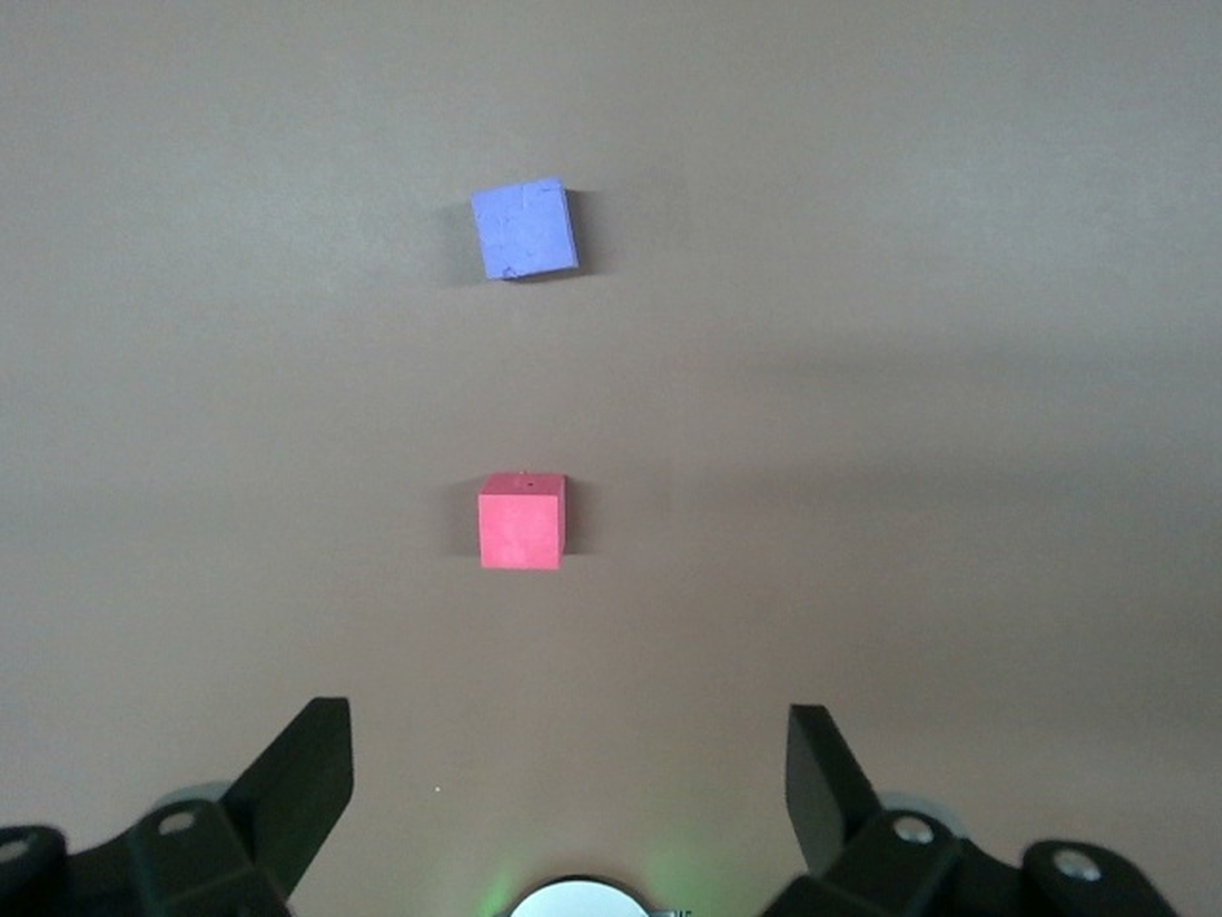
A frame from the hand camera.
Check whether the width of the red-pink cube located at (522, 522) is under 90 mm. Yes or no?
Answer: yes
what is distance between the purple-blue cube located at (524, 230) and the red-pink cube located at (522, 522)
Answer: 211 mm
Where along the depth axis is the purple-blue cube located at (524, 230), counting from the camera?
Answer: 505 mm
